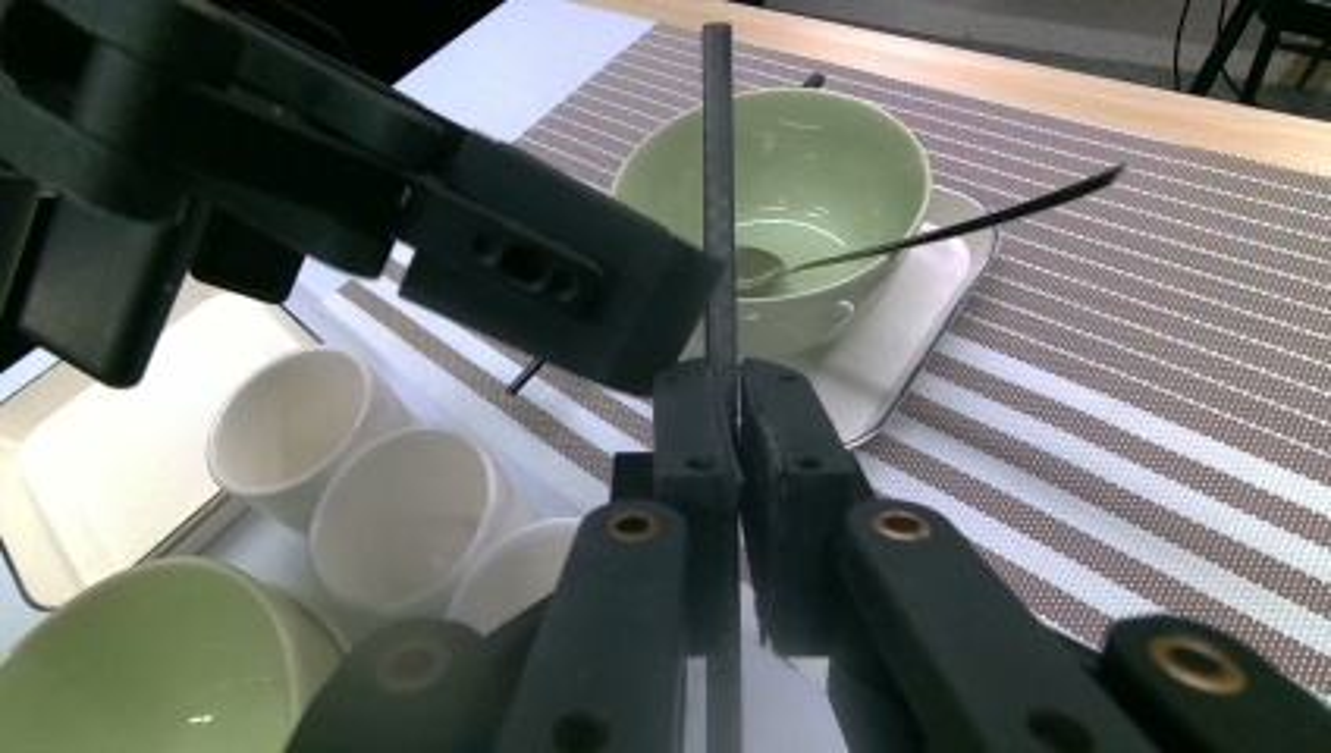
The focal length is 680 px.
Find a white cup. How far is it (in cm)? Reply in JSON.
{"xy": [315, 406], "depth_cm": 26.7}
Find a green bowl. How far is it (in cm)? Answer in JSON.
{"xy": [833, 180], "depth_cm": 29.9}
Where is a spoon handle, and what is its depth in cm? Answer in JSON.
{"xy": [1103, 180], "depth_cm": 16.5}
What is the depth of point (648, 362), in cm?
7.9
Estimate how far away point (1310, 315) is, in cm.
25.9
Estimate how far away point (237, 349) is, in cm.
35.8
